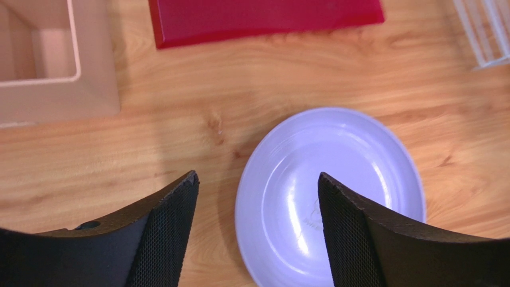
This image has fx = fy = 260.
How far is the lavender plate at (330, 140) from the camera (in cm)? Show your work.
Physical span ≈ 18.5 cm
Opposite edges: (240, 251), (398, 140)
Span in the image = √((398 - 240)² + (251 - 140)²) = 193 px
Depth = focal length × physical span / span in the image = 260 × 18.5 / 193 = 24.9 cm
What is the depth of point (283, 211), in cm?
24.9
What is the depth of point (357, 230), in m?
0.089
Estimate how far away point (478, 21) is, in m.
0.356
